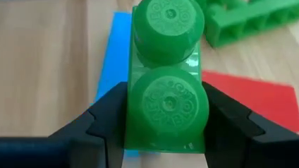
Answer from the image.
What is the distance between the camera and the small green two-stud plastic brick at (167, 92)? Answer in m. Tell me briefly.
I'd say 0.07 m.
